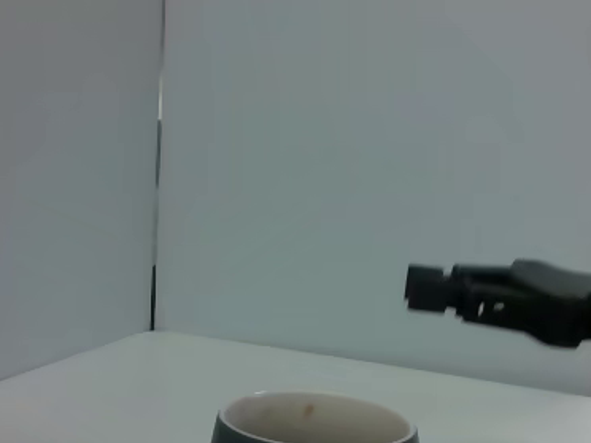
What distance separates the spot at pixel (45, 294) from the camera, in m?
roughly 0.747 metres

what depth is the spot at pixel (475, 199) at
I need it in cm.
roughly 79.9 centimetres

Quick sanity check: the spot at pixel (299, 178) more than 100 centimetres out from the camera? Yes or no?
no

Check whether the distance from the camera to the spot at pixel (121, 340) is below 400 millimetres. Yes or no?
no

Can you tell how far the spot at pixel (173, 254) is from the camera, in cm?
roughly 89.6 centimetres

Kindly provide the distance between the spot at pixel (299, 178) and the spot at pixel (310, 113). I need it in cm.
roughly 5.6 centimetres

